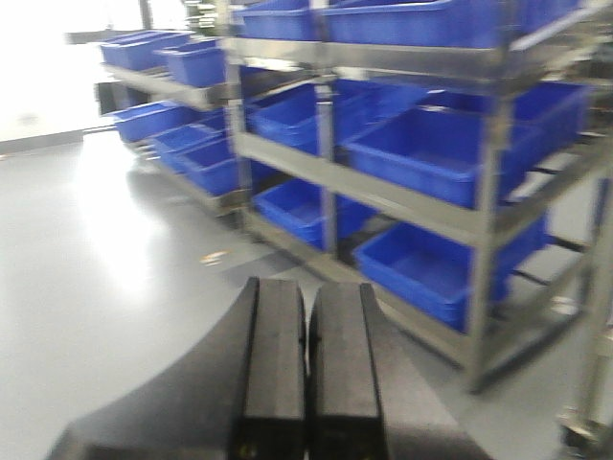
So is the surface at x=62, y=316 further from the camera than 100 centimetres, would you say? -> yes
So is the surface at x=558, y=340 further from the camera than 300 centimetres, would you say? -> no
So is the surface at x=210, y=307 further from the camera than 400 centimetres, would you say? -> no
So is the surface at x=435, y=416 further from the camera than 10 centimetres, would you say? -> no
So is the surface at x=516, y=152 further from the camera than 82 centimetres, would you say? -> yes
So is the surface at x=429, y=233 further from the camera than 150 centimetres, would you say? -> yes
